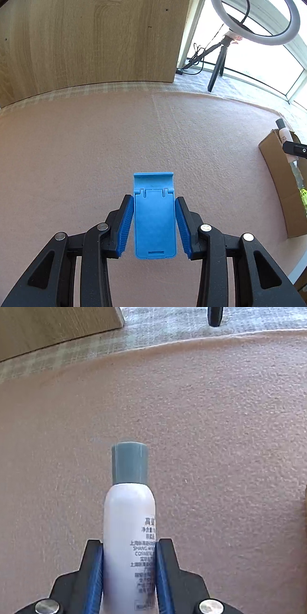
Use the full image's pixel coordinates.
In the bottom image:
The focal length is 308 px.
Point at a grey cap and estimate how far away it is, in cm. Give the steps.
Pixel: (130, 463)
Edge pixels: (112, 463), (147, 463)
Size in the image = 147 - 112 = 35 px
Physical size ~ 1.4 cm
Depth = focal length * physical size / size in the image = 308 * 1.4 / 35 = 12.3 cm
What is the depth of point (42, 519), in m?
0.265
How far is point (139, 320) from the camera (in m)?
0.343
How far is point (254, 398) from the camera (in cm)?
24.2
